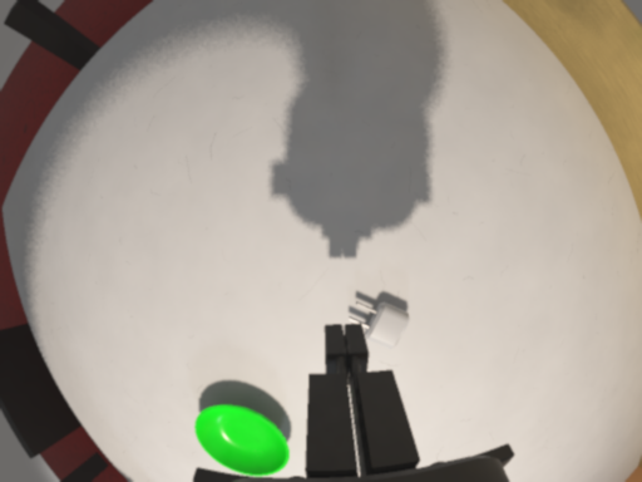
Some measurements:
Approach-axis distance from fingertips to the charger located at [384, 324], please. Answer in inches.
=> approx. 1.8 in
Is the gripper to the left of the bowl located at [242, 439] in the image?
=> no
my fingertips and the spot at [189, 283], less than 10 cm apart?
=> no
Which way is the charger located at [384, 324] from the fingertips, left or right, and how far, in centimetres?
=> right by 3.5 cm
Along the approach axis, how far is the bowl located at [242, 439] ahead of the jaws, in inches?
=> approx. 1.1 in
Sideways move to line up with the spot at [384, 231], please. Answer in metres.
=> right by 0.037 m
